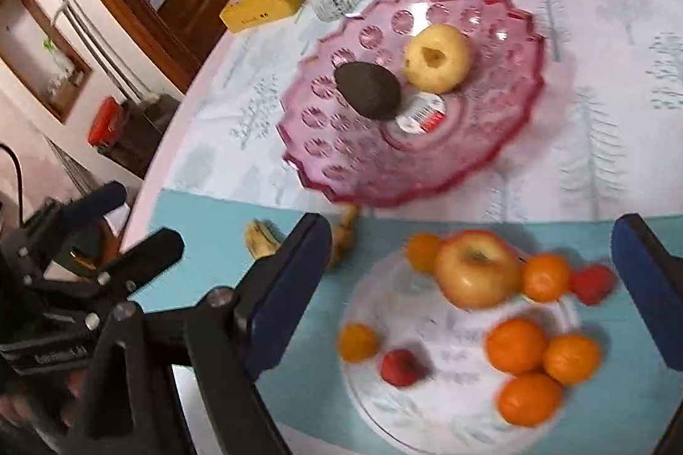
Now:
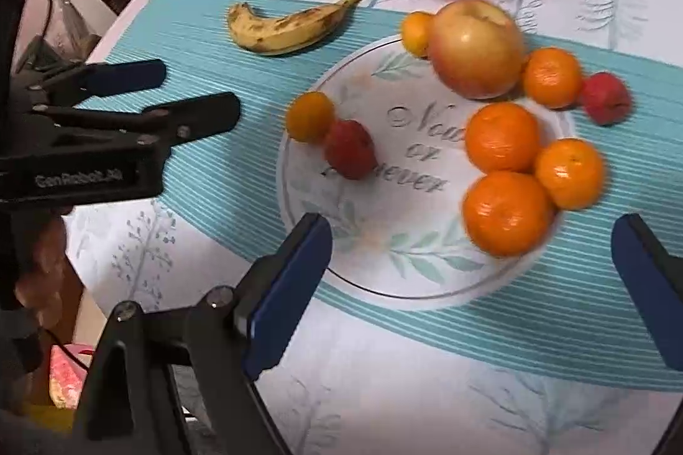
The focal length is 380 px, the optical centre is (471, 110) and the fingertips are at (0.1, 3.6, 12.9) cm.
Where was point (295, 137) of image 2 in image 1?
[350, 360]
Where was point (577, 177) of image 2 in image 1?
[578, 366]
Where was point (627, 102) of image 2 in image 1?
[615, 278]
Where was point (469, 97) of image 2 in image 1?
[481, 308]
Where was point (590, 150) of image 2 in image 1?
[586, 337]
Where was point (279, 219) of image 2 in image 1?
[361, 419]
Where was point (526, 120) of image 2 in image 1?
[530, 329]
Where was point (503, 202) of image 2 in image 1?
[524, 395]
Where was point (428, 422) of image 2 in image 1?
out of view
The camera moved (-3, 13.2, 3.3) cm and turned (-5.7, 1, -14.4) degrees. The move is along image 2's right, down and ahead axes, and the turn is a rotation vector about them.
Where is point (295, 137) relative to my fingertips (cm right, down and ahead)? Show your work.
Same point in image 1: (350, 360)
Lens distortion: too large to triangulate
Depth ≈ 23.5 cm
Right of the camera ≈ -11.8 cm
Down from the camera ≈ 1.7 cm
Offset = (right, down, depth) - fingertips = (-11.8, 1.7, 23.5) - (0.1, 3.6, 12.9) = (-11.9, -1.9, 10.6) cm
Between the fingers? no
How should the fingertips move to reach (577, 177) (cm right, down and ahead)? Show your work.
Same point in image 1: (578, 366)
Lens distortion: too large to triangulate
Depth ≈ 19.1 cm
Right of the camera ≈ 5.5 cm
Down from the camera ≈ 3.5 cm
Offset = (right, down, depth) - fingertips = (5.5, 3.5, 19.1) - (0.1, 3.6, 12.9) = (5.4, -0.1, 6.2) cm
Between the fingers? no
